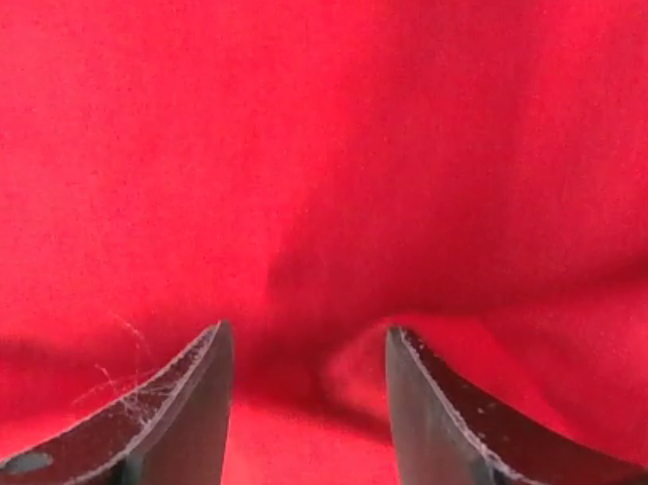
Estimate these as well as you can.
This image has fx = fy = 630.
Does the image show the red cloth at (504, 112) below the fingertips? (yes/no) no
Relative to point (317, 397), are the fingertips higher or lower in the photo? higher
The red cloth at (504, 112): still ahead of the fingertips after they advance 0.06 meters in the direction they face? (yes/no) no
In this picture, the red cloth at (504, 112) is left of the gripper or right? right
